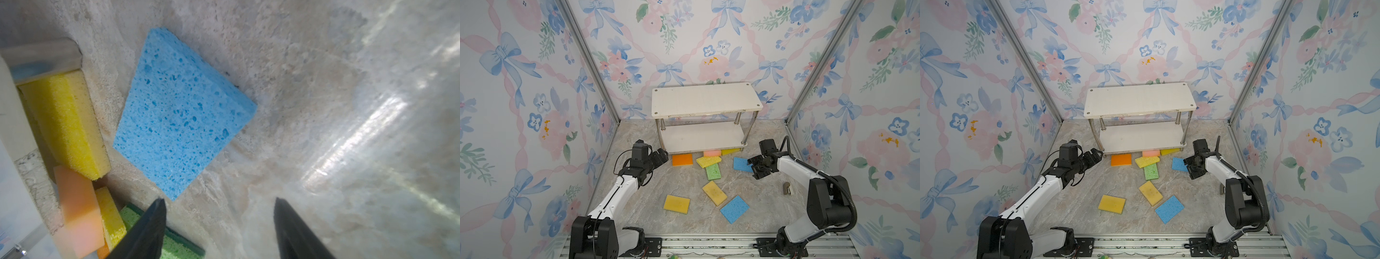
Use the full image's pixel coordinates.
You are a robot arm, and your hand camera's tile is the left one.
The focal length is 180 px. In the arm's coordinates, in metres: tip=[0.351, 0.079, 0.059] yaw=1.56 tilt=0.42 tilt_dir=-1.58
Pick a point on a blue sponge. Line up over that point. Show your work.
Blue sponge: at (181, 114)
Where the gripper would land: (244, 150)
Gap right in the picture ≈ -0.041 m
Gap up in the picture ≈ 0.027 m
Picture right, in the arm's axes = (cos(yaw), sin(yaw)) = (cos(1.56), sin(1.56)) = (0.011, 1.000)
Picture up, in the arm's axes = (-sin(yaw), cos(yaw)) = (-1.000, 0.011)
Move = gap right · picture right + gap up · picture up = -0.041 · (0.011, 1.000) + 0.027 · (-1.000, 0.011) = (-0.027, -0.041) m
Goal = tip + move = (0.351, 0.079) + (-0.027, -0.041) = (0.324, 0.038) m
Distance to move = √((-0.027)² + (-0.041)²) = 0.049 m
Lined up before moving (within 0.02 m)? 0.049 ≥ 0.02, so no
